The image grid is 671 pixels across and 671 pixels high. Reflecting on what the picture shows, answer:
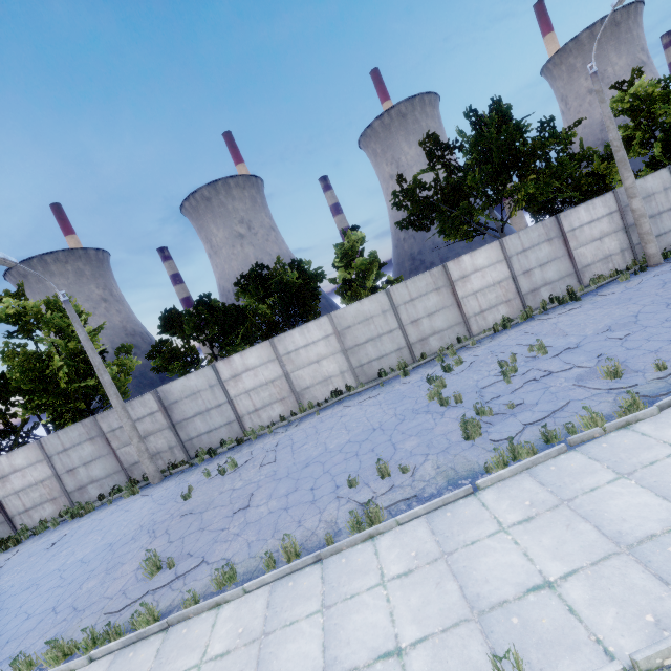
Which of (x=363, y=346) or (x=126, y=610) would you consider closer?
(x=126, y=610)

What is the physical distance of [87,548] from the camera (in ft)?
35.8

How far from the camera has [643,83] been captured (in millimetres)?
17344

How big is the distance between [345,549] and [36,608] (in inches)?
349

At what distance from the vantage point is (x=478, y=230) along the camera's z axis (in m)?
20.1

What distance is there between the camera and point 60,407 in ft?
52.1

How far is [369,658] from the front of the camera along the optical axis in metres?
4.13

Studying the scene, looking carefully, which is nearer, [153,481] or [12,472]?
[153,481]

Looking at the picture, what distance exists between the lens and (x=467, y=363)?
497 inches

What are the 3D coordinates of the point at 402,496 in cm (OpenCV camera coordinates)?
(135, 325, 678)

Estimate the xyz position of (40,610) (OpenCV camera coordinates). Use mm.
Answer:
(-7422, 6921, 8438)

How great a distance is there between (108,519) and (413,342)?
14.3 metres

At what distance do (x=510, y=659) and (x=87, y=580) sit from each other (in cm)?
1061

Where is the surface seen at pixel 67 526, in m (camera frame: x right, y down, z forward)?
(-11.12, 7.94, 13.93)

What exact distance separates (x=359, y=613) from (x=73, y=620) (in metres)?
7.13

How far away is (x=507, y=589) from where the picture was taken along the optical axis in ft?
13.9

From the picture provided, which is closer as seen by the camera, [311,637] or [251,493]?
[311,637]

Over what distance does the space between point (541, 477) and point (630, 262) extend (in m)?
15.8

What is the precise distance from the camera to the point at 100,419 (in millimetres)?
15203

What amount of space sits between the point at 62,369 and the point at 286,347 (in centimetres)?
1036

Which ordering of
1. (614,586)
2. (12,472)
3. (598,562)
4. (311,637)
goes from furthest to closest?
(12,472) → (311,637) → (598,562) → (614,586)

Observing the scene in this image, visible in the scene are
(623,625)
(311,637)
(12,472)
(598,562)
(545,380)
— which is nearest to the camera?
(623,625)

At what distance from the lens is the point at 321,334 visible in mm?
15594
